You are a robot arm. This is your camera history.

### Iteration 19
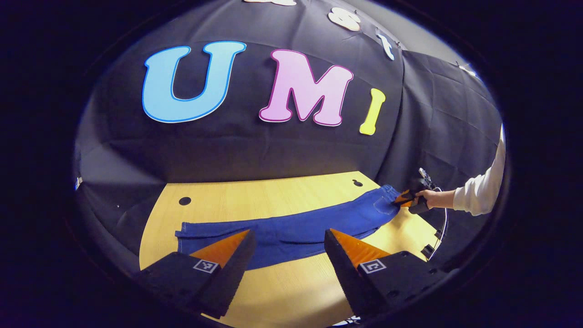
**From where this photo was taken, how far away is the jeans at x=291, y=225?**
446 millimetres.


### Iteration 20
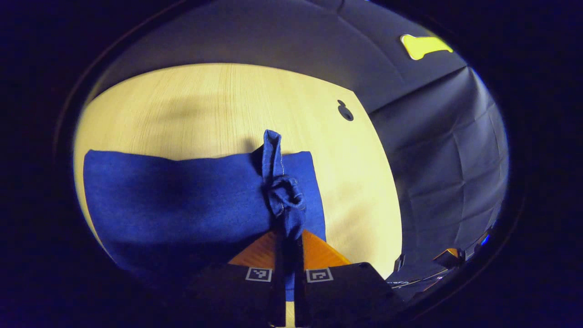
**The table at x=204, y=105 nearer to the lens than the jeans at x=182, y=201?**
No.

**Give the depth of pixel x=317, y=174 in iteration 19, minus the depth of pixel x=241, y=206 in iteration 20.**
624 millimetres.

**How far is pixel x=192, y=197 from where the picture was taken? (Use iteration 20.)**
106 millimetres.

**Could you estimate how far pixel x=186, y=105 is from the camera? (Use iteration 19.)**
331 millimetres.

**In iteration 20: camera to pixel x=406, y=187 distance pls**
529 millimetres.

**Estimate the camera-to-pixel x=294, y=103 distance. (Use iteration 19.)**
466 millimetres.

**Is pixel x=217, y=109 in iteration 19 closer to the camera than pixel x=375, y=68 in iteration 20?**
No.

